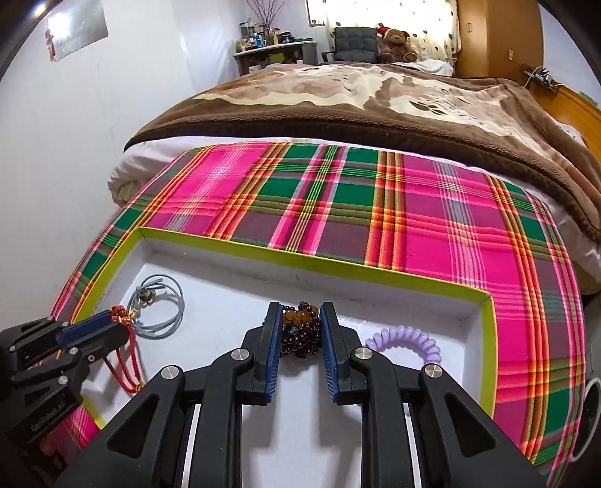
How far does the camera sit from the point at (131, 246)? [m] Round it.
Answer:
The depth is 0.17 metres.
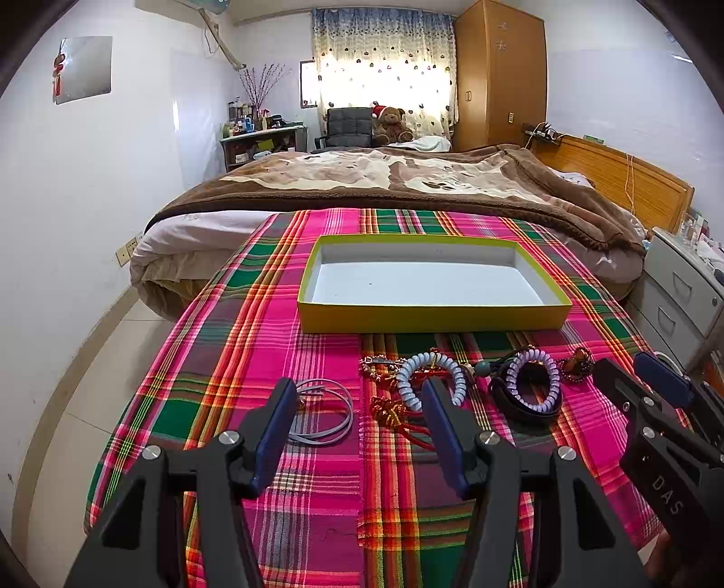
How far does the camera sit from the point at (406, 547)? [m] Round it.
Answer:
The depth is 0.11 metres.
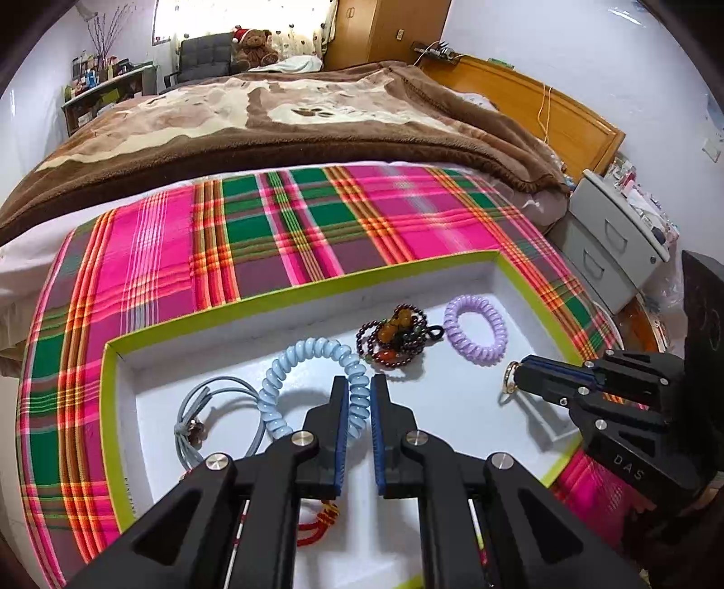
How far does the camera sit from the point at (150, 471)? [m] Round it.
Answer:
The depth is 0.10 metres.
